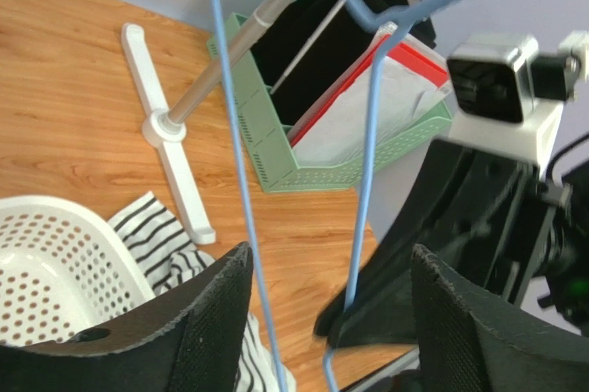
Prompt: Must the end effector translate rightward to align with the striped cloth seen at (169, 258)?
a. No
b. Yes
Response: a. No

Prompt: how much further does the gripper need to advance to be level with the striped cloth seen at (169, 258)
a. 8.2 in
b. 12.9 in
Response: a. 8.2 in

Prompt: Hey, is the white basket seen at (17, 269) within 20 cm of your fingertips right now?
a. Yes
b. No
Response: b. No

